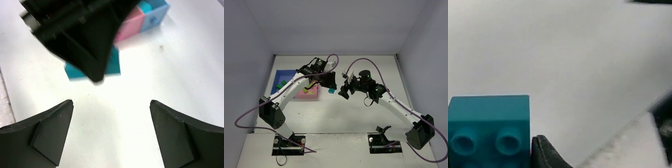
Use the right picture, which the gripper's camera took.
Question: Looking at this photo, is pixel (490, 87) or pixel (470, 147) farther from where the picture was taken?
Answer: pixel (490, 87)

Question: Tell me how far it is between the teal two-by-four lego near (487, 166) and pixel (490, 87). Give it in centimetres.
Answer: 22.3

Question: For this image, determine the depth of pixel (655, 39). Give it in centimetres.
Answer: 46.6

